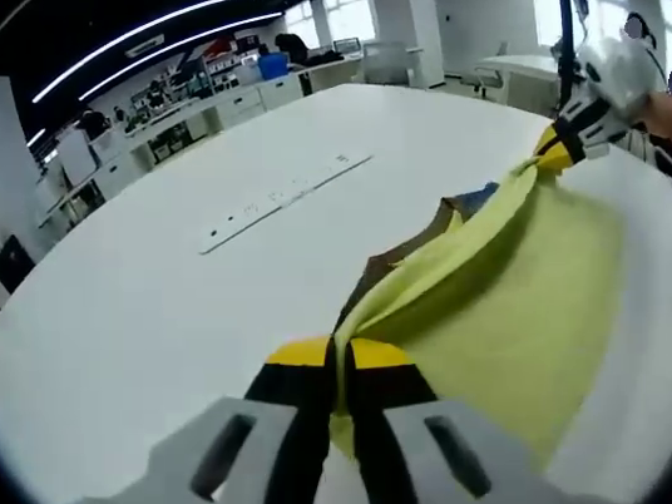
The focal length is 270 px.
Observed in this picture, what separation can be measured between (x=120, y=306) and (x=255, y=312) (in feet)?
0.722

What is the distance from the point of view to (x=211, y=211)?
0.380 m

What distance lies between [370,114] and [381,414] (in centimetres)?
62.1

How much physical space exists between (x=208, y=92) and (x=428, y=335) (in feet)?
18.902

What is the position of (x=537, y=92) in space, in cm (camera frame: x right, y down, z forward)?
(161.0, -121.3, 133.8)

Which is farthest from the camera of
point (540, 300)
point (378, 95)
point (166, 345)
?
point (378, 95)

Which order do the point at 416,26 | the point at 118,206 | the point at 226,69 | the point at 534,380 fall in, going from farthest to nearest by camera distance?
the point at 226,69 → the point at 416,26 → the point at 118,206 → the point at 534,380

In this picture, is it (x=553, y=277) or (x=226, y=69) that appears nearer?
(x=553, y=277)

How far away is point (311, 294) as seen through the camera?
0.236 metres

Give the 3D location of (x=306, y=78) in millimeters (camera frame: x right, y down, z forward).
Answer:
(-413, -2374, 3059)

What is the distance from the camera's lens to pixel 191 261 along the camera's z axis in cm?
30.3

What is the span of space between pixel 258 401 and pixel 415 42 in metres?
4.442

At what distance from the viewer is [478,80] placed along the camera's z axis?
211.5 cm

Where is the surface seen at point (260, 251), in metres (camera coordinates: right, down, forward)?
(-0.086, 0.000, 0.292)

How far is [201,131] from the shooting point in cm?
379.7

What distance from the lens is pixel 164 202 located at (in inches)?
17.89

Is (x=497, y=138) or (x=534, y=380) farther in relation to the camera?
(x=497, y=138)

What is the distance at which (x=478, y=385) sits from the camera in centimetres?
12.9

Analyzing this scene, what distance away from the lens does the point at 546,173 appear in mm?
230

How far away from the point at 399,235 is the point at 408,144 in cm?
22.7

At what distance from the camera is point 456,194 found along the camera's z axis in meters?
0.294

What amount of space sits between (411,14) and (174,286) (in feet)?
14.419
